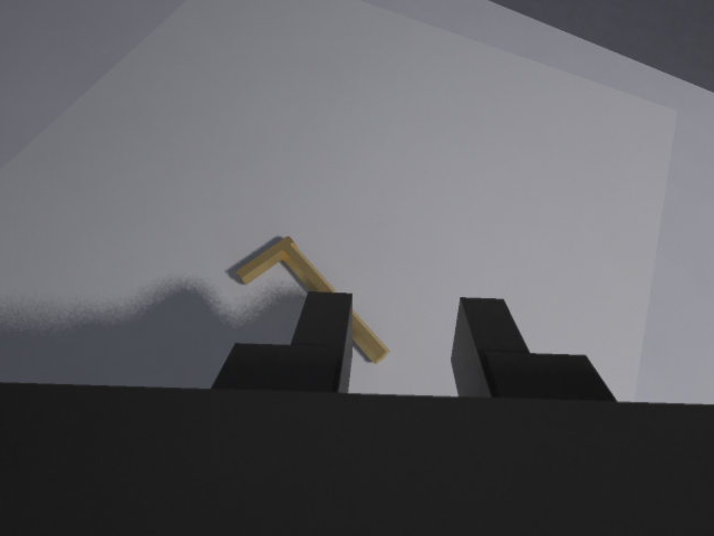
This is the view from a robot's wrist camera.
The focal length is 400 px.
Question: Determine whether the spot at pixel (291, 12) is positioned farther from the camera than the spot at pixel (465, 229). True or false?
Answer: True

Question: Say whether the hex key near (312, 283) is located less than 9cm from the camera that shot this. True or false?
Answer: False

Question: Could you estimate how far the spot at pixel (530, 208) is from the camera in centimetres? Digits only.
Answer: 20.0

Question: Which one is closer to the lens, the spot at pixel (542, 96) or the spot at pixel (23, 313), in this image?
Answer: spot at pixel (23, 313)

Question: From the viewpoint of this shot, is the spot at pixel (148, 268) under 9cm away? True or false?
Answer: False

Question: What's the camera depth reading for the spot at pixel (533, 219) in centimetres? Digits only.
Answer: 19.7

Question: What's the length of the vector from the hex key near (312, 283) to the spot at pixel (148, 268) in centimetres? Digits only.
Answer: 7.5

